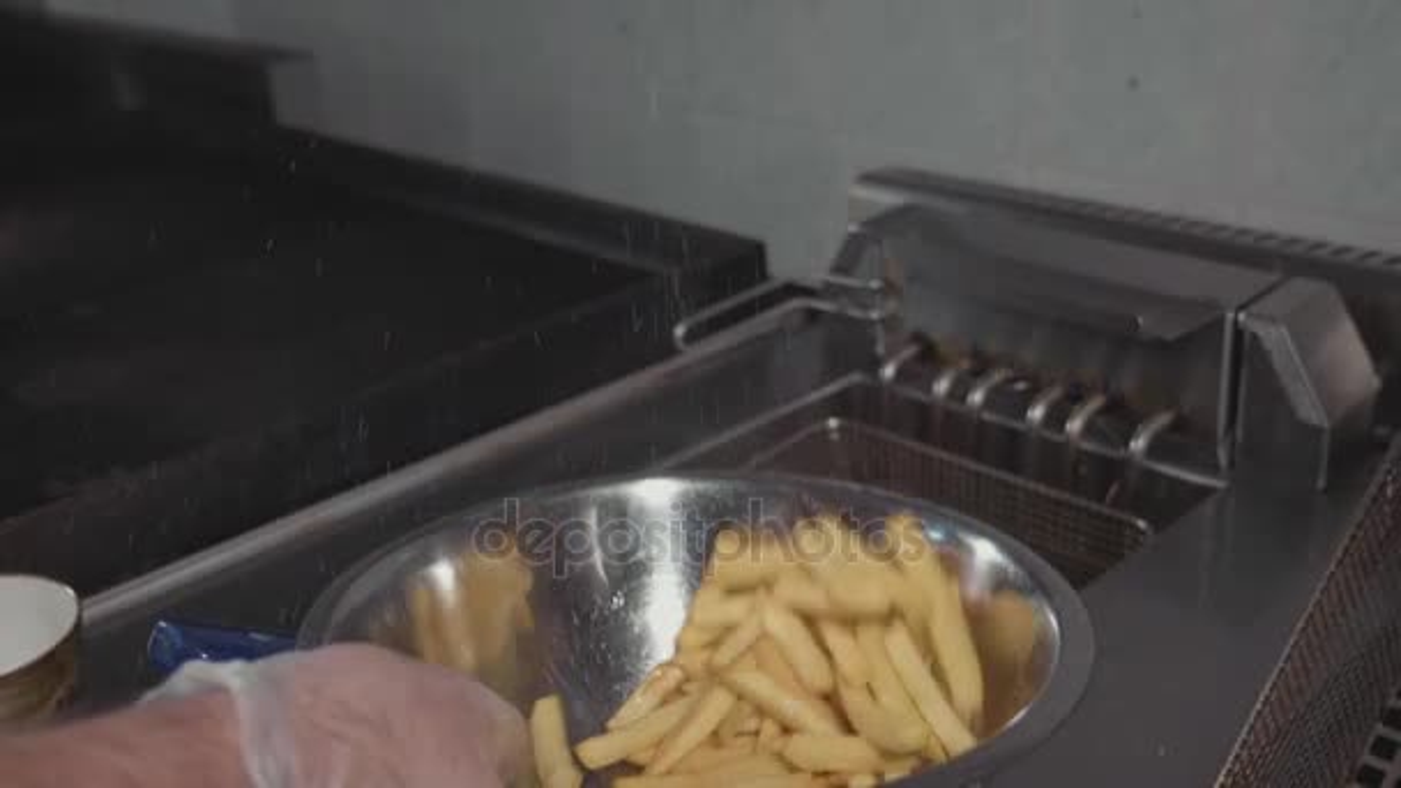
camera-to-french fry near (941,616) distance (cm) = 101
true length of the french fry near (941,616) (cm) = 9
